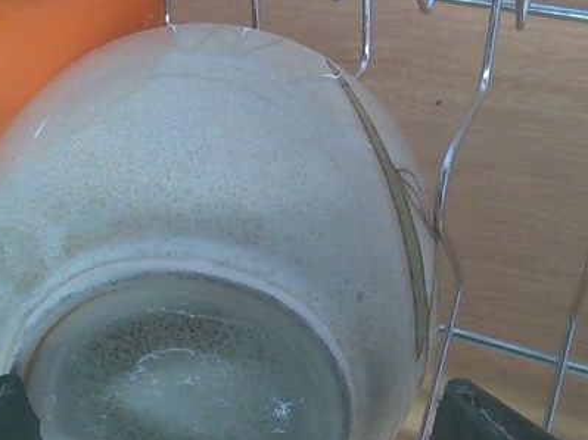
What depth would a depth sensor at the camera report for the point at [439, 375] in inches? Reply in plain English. The point at [439, 375] sits 7.6 inches from the camera.
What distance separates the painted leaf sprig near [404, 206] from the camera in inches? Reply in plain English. The scene depth at the painted leaf sprig near [404, 206] is 4.3 inches.
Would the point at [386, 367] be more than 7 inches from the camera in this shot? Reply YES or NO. NO
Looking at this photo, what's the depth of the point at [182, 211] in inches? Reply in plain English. Looking through the camera, the point at [182, 211] is about 3.5 inches away.
